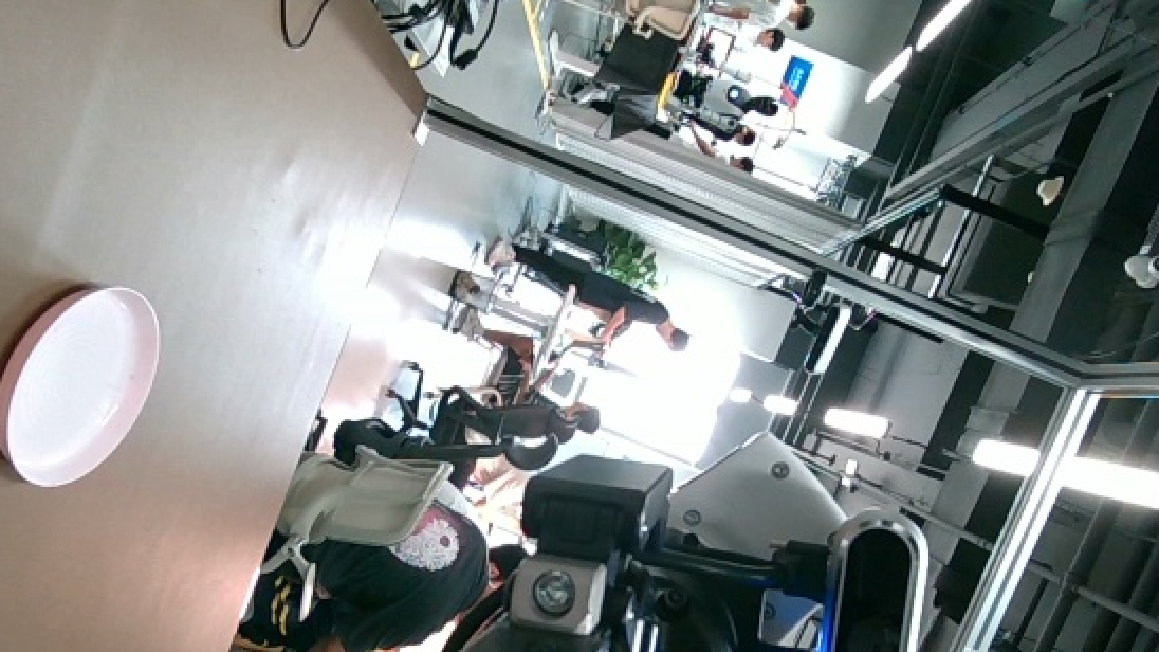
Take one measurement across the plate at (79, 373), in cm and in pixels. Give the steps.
Actual size ≈ 18.6 cm
Opposite edges: (27, 481), (124, 288)
Apparent size = √((124 - 27)² + (481 - 288)²) = 216 px
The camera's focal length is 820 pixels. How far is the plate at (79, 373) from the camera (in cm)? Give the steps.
Depth = focal length × actual size / apparent size = 820 × 18.6 / 216 = 70.6 cm
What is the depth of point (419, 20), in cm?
116.6
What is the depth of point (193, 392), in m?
0.96
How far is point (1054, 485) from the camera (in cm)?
131.7
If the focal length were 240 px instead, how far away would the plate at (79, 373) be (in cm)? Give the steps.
Depth = focal length × actual size / apparent size = 240 × 18.6 / 216 = 20.7 cm
